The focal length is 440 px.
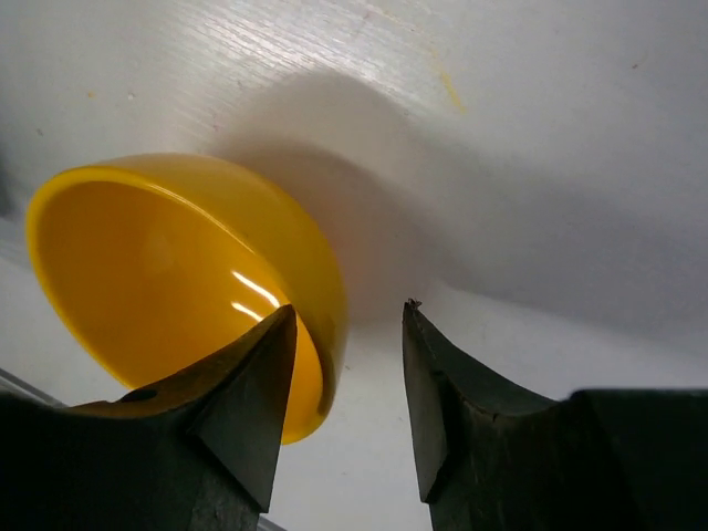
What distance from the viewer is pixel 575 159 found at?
12.3cm

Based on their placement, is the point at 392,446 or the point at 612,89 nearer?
the point at 612,89

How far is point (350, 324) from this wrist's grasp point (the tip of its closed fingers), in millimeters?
45

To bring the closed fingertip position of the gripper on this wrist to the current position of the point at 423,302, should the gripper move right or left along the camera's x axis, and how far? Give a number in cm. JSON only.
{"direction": "right", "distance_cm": 2.9}

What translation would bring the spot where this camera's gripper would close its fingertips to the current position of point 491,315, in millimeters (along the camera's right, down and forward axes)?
(54, 1, 14)

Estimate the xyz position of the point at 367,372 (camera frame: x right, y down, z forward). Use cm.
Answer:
(0.2, 5.2, 20.8)

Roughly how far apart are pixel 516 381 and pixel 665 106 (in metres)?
0.113

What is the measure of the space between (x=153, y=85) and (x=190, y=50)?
0.94 inches

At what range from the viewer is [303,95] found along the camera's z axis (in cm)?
14.0

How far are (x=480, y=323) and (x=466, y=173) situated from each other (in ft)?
0.203

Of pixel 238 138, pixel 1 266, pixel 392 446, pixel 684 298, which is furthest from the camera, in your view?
pixel 1 266

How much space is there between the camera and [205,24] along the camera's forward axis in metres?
0.138

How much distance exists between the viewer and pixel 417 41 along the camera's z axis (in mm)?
120

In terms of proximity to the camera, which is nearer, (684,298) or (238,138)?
(684,298)

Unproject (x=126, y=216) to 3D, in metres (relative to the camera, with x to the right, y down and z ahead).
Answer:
(-0.082, -0.016, 0.150)

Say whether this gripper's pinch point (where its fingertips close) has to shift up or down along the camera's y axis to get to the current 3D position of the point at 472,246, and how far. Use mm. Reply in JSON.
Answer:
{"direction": "up", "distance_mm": 24}

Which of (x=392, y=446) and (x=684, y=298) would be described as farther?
(x=392, y=446)

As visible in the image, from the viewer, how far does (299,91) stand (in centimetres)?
14.0

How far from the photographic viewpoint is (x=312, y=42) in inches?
5.10

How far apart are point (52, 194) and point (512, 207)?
13.6cm

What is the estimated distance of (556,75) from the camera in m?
0.113

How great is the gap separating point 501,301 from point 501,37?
88 mm

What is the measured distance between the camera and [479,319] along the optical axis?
16.6 cm

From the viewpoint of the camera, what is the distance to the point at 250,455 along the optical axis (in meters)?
0.096

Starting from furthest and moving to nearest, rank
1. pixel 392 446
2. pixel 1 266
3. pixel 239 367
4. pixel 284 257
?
pixel 1 266
pixel 392 446
pixel 284 257
pixel 239 367

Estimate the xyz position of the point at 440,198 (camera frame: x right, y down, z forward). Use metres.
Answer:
(0.026, -0.021, 0.144)

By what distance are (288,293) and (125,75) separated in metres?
0.115
